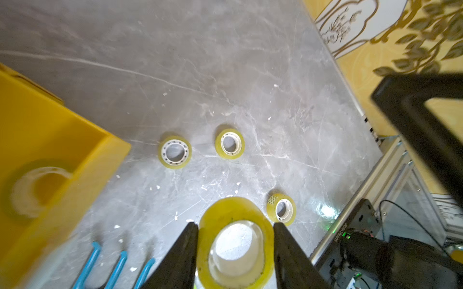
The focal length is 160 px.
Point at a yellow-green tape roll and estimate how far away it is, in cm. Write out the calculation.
Pixel: (230, 133)
Edge pixels: (214, 144), (244, 144)
Apparent size = 244 − 214 = 30 px
Actual size ≈ 4.9 cm
Distance from the camera = focal length × actual size ÷ apparent size = 160 × 4.9 ÷ 30 = 26.1 cm
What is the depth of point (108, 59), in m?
0.235
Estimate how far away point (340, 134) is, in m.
0.371
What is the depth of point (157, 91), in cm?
25.1
